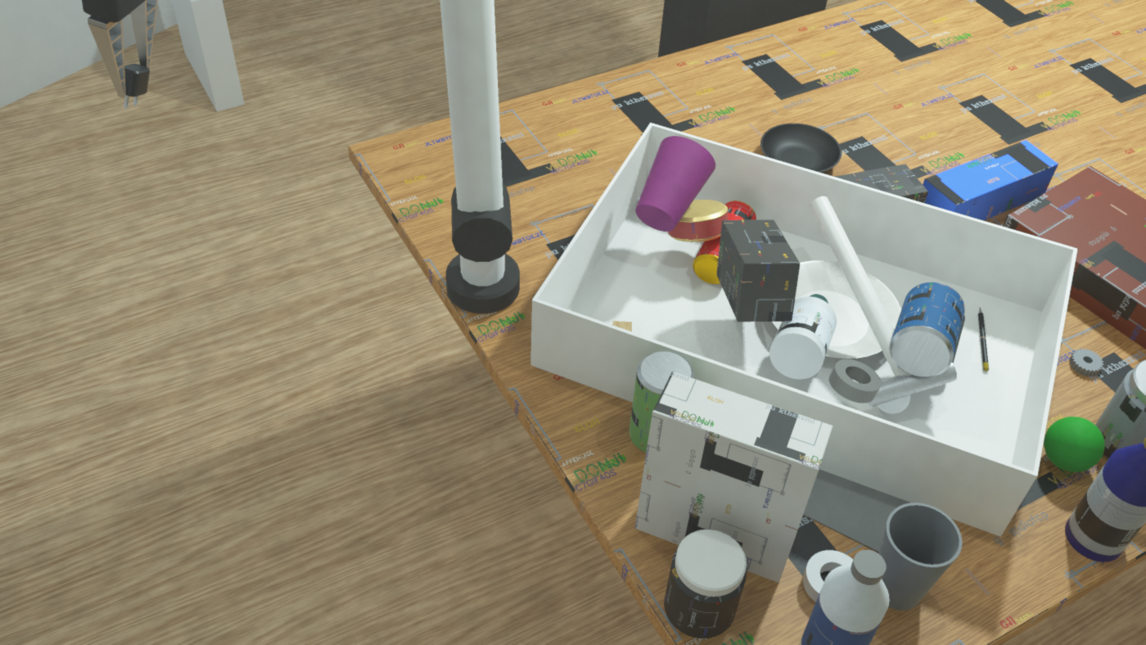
### please estimate depth for the box seen at (x=992, y=182)
Use m. Reply in plain English.
Depth: 1.61 meters.

### what's the real distance the box seen at (x=992, y=182) to the can seen at (x=927, y=330)
Use m. Reply in plain English.
roughly 0.44 meters

### I'd like to know the distance between the spot at pixel (x=822, y=309) and the plug seen at (x=135, y=82). Use m. Reply in plain English.
0.85 meters or so.

### Which one is farther, camera-wise: the plug seen at (x=135, y=82) or the pen seen at (x=983, y=340)? Reply in plain English.
It's the pen.

### how far is it the pen seen at (x=983, y=340) to the spot at pixel (x=737, y=118)
Use m. Reply in plain English.
Just about 0.57 meters.

### please estimate depth for the spot at pixel (x=737, y=118)
Use m. Reply in plain English.
1.80 meters from the camera.

### Can you see whether the spot at pixel (x=1008, y=17) or the can seen at (x=927, y=330) is farther from the camera? Reply in plain English.
My answer is the spot at pixel (x=1008, y=17).

